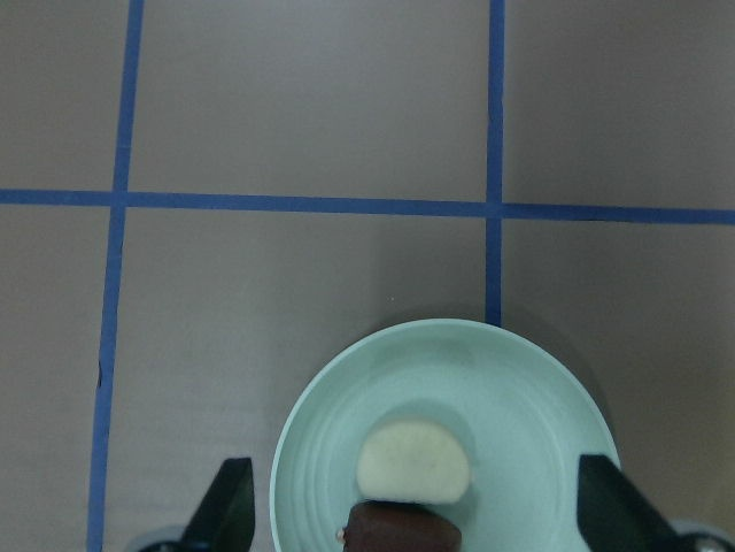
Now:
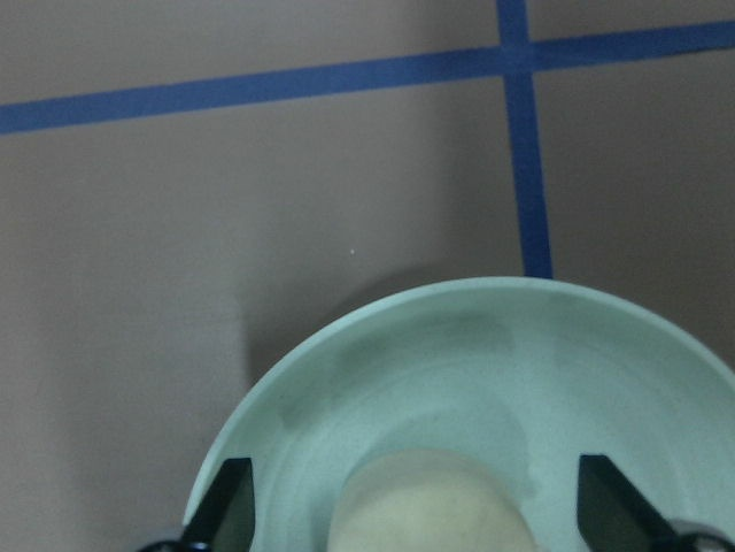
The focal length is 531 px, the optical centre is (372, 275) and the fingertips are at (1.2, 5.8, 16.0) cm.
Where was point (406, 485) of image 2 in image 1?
[405, 422]
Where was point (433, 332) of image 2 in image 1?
[431, 349]
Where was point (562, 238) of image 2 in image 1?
[507, 309]
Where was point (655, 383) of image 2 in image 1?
[549, 397]
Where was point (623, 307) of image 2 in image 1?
[533, 348]
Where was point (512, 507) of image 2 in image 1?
[460, 443]
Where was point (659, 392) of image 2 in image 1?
[551, 402]
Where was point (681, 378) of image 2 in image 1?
[563, 395]
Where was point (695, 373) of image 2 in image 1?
[569, 392]
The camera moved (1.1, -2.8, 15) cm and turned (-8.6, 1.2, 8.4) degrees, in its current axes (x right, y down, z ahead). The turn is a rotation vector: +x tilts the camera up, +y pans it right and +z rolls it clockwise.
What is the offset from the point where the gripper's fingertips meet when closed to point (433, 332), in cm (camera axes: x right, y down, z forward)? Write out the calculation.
In image 1: (431, 349)
Lens distortion: small
With the camera's turn undone = (431, 349) rotated by (8.6, -1.2, -8.4) degrees = (424, 261)
Disparity in y = 261 - 332 = -71 px
Pixels from centre = 261 - 275 = -14 px
Depth = (focal length · move down - pixels from centre · move ahead) / disparity = (531 · (-2.8) - (-14) · 15) / (-71) = (-1486.8 - (-210)) / (-71) = -1276.8 / (-71) = 18.0 cm
Right of the camera = (x - centre x) · depth / focal length = (433 - 372) · 18.0 / 531 = 2.1 cm
Down from the camera = (y - centre y) · depth / focal length = (332 - 275) · 18.0 / 531 = 1.9 cm
From the fingertips = (right, down, depth) - fingertips = (2.1, 1.9, 18.0) - (1.2, 5.8, 16.0) = (0.9, -3.9, 2.0) cm
Would the fingertips close on that exact spot? no
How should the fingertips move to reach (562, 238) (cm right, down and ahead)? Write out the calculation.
In image 1: (507, 309)
Lens distortion: small
With the camera's turn undone = (507, 309) rotated by (8.6, -1.2, -8.4) degrees = (493, 210)
Disparity in x = 493 - 562 = -69 px
Pixels from centre = 493 - 372 = 121 px
Depth = (focal length · move right - pixels from centre · move ahead) / disparity = (531 · 1.1 - 121 · 15) / (-69) = (584.1 - 1815) / (-69) = -1230.9 / (-69) = 17.8 cm
Right of the camera = (x - centre x) · depth / focal length = (562 - 372) · 17.8 / 531 = 6.4 cm
Down from the camera = (y - centre y) · depth / focal length = (238 - 275) · 17.8 / 531 = -1.2 cm
From the fingertips = (right, down, depth) - fingertips = (6.4, -1.2, 17.8) - (1.2, 5.8, 16.0) = (5.2, -7.0, 1.8) cm
Would the fingertips close on that exact spot? no
